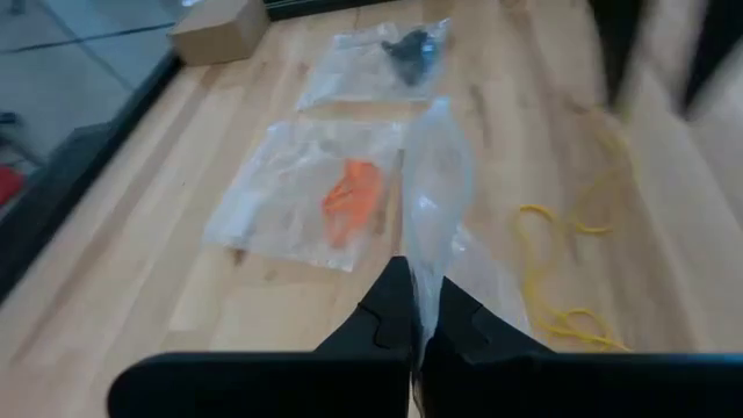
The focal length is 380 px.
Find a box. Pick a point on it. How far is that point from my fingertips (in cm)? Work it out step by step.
Where the fingertips would meet: at (409, 278), depth ≈ 11.0 cm
Box: at (217, 34), depth ≈ 50.9 cm
Forward = object depth − fingertip depth = 50.9 − 11.0 = 39.9 cm
Right of the fingertips ≈ -22.4 cm
Down from the fingertips ≈ -26.2 cm
Straight-line distance = √(forward² + right² + down²) = √(39.9² + (-22.4)² + (-26.2)²) = 52.7 cm
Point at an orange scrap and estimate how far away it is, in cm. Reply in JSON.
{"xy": [350, 202], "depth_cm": 31.9}
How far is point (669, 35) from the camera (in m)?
0.372
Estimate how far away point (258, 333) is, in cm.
26.5
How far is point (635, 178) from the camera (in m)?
0.279
